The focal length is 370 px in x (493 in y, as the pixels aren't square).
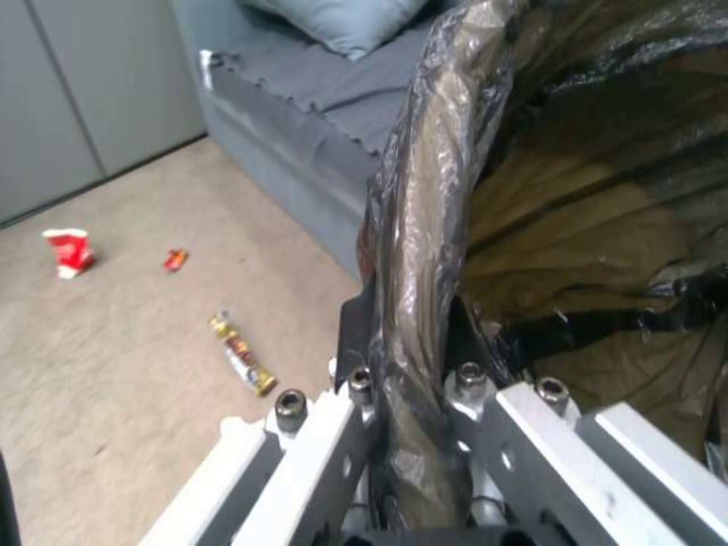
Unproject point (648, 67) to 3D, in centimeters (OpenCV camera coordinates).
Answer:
(11.5, -6.3, 14.7)

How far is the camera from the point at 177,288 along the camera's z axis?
0.947 metres

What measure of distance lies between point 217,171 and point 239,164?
9.0cm

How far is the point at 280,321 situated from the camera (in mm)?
839

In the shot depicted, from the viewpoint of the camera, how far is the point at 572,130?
171 mm

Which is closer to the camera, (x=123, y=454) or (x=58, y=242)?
(x=123, y=454)

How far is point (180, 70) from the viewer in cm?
140.8

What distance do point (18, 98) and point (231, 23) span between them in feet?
2.237

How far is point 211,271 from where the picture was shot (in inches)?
38.51

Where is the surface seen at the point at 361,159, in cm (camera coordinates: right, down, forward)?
(-0.3, -14.9, 62.4)

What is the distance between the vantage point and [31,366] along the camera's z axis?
0.827 meters

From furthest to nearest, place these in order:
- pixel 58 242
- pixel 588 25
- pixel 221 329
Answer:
pixel 58 242 > pixel 221 329 > pixel 588 25

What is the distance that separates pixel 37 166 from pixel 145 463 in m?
1.066

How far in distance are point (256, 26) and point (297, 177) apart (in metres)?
0.644

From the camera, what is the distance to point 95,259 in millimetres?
1069

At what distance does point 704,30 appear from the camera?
13.2cm

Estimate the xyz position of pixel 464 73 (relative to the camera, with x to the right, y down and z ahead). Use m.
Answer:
(0.032, -0.049, 0.117)

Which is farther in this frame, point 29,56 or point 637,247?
point 29,56

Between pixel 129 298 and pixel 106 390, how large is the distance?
237 millimetres

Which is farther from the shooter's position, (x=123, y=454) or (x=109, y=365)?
(x=109, y=365)

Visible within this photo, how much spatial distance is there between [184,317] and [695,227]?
0.916 m

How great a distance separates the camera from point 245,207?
3.802 feet

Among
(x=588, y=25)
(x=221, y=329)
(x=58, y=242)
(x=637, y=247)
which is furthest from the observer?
(x=58, y=242)
